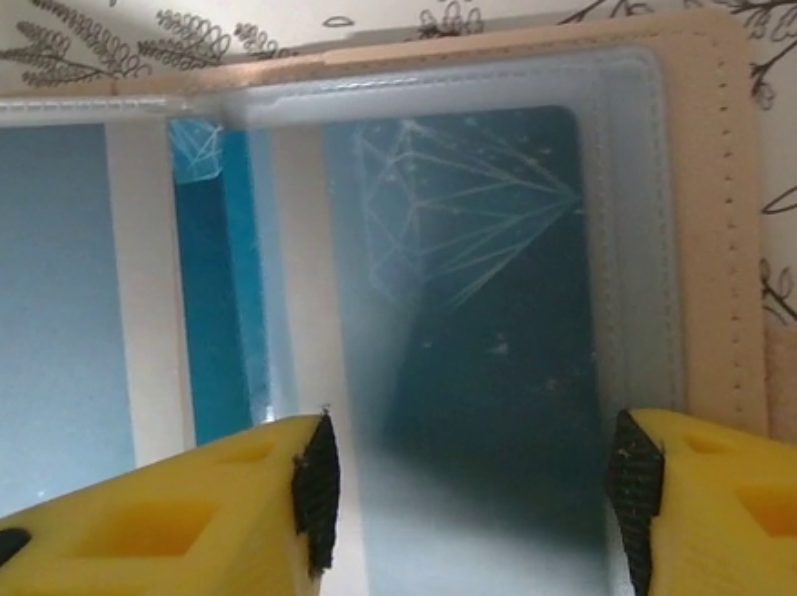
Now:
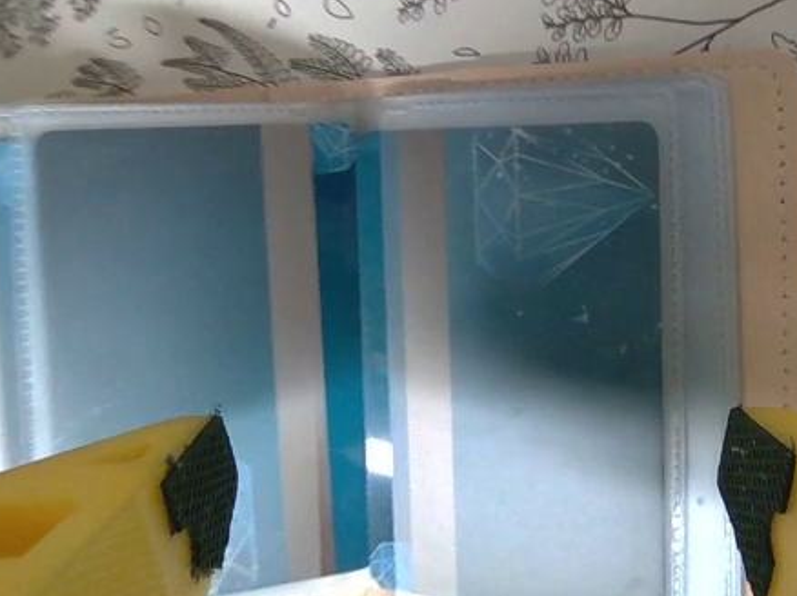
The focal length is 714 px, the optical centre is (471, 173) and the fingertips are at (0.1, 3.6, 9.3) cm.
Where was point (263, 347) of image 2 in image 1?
[117, 395]
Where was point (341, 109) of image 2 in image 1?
[200, 103]
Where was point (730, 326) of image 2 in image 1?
[672, 352]
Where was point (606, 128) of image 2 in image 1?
[516, 115]
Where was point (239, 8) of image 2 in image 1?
out of view
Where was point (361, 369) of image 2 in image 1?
[245, 418]
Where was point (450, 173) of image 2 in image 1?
[333, 178]
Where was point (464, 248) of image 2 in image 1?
[356, 268]
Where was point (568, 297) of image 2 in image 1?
[482, 324]
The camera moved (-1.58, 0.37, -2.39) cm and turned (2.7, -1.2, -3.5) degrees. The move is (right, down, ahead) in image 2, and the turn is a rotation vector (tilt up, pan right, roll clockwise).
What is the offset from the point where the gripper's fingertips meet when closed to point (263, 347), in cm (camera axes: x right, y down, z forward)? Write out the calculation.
In image 1: (117, 395)
Lens distortion: small
Without the rotation = (117, 395) rotated by (-2.7, 1.2, 3.5) degrees = (116, 408)
Shift in x = 116 − 263 = -147 px
Pixels from centre = 116 − 471 = -355 px
Depth = (focal length × move right − pixels from centre × move ahead) ÷ shift = (714 × (-1.58) − (-355) × (-2.39)) ÷ (-147) = (-1128.12 − 848.45) ÷ (-147) = -1976.57 ÷ (-147) = 13.4 cm
Right of the camera = (x − centre x) × depth ÷ focal length = (263 − 471) × 13.4 ÷ 714 = -3.9 cm
Down from the camera = (y − centre y) × depth ÷ focal length = (347 − 173) × 13.4 ÷ 714 = 3.3 cm
Offset = (right, down, depth) − fingertips = (-3.9, 3.3, 13.4) − (0.1, 3.6, 9.3) = (-4.0, -0.3, 4.1) cm
If I closed now, would that point be between the fingertips? no
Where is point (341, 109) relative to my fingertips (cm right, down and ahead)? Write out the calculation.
In image 1: (200, 103)
Lens distortion: small
Without the rotation = (200, 103) rotated by (-2.7, 1.2, 3.5) degrees = (222, 121)
Shift in x = 222 − 341 = -119 px
Pixels from centre = 222 − 471 = -249 px
Depth = (focal length × move right − pixels from centre × move ahead) ÷ shift = (714 × (-1.58) − (-249) × (-2.39)) ÷ (-119) = (-1128.12 − 595.11) ÷ (-119) = -1723.23 ÷ (-119) = 14.5 cm
Right of the camera = (x − centre x) × depth ÷ focal length = (341 − 471) × 14.5 ÷ 714 = -2.6 cm
Down from the camera = (y − centre y) × depth ÷ focal length = (109 − 173) × 14.5 ÷ 714 = -1.3 cm
Offset = (right, down, depth) − fingertips = (-2.6, -1.3, 14.5) − (0.1, 3.6, 9.3) = (-2.7, -4.9, 5.2) cm
If I closed now, would that point be between the fingertips? no
